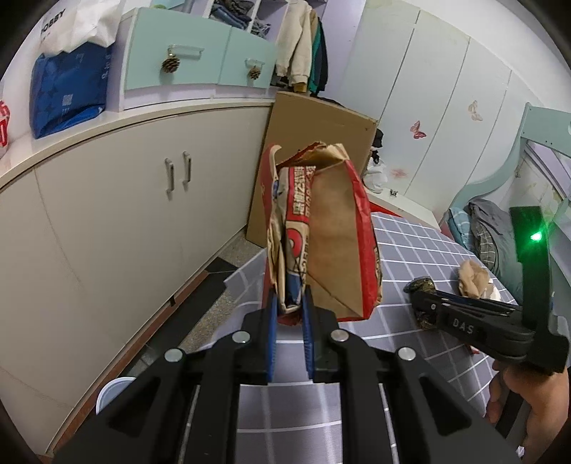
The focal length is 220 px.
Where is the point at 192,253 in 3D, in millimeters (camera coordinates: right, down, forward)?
(-370, 62, 807)

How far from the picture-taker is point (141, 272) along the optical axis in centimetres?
55.5

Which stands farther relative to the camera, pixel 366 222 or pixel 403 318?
pixel 403 318

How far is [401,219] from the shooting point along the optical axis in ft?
1.151

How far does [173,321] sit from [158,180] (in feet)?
1.880

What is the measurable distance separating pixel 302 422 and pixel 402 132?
155.6 cm

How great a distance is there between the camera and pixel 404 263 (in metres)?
0.254

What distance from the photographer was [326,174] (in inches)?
4.61

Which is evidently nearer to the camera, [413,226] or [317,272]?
[317,272]

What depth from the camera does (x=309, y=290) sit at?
107 millimetres

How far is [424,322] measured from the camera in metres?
0.177

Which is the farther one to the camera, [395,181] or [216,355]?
[395,181]

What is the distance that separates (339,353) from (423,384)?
34 millimetres

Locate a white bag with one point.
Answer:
(78, 25)

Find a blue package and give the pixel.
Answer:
[67,93]

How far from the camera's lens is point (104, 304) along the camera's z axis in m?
0.428

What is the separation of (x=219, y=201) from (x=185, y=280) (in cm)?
35.5

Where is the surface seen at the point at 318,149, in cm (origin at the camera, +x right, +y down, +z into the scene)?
(1.8, -5.2, 11.9)

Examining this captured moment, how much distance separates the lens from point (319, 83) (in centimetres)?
94.0
